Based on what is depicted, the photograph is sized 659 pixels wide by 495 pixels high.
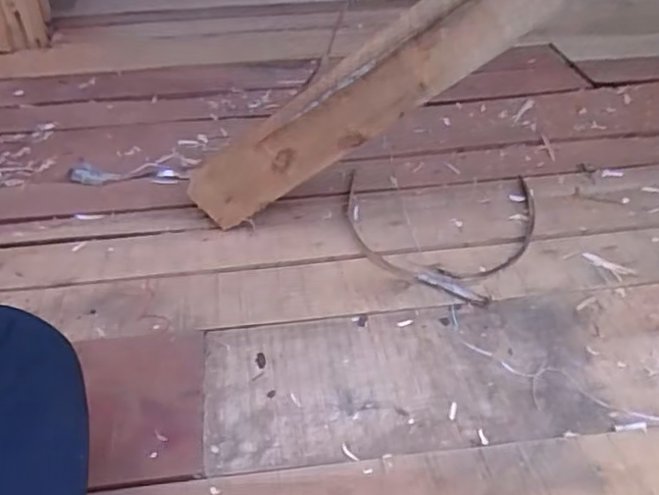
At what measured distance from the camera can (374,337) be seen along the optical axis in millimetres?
753

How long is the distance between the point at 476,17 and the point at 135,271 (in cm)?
52.4

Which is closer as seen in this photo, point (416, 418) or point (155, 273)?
point (416, 418)

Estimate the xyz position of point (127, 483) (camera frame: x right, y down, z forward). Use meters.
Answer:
(-0.192, 0.224, 0.594)

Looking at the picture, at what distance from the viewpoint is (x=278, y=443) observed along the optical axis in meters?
0.639

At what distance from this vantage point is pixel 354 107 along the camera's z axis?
2.607 feet

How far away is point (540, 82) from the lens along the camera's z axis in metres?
1.299

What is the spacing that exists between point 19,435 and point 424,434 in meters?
0.379

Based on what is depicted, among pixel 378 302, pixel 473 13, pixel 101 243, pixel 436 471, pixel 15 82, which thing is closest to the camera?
pixel 436 471

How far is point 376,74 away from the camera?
0.758m

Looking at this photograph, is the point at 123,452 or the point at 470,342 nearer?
the point at 123,452

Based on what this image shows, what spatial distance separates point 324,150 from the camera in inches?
32.64

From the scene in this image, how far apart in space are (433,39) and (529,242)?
0.310 meters

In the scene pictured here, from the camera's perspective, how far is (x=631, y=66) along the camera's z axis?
135.0cm

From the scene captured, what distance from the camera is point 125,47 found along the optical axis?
4.841 ft

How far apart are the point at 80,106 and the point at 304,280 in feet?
2.267

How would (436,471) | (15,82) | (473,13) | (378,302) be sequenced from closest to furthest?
(436,471)
(473,13)
(378,302)
(15,82)

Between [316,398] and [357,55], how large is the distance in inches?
16.10

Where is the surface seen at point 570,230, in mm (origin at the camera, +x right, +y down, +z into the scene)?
(330, -23, 907)

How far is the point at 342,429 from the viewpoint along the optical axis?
651 millimetres

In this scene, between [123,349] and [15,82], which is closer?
[123,349]

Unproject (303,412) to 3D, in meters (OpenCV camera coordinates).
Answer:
(-0.029, 0.172, 0.668)

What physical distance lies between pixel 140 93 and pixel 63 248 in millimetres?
486
